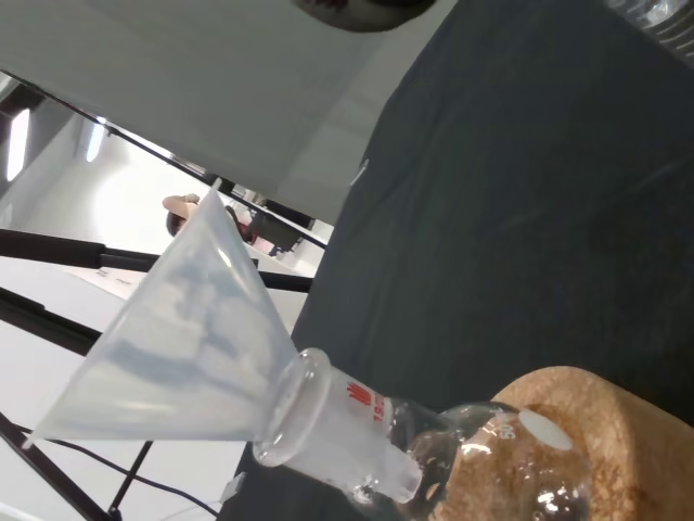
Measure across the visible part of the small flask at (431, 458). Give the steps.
Actual size ~ 6.8 cm
Endpoints: (271, 412), (588, 504)
Size in pixels = sqrt((588 - 271)**2 + (504 - 412)**2) = 330 px
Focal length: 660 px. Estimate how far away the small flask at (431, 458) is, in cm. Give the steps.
Depth = focal length * actual size / size in pixels = 660 * 6.8 / 330 = 13.6 cm
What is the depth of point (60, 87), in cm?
201.1
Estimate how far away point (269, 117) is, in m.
1.95
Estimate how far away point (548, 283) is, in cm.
25.8
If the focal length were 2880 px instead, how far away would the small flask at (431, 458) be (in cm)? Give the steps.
Depth = focal length * actual size / size in pixels = 2880 * 6.8 / 330 = 59.3 cm
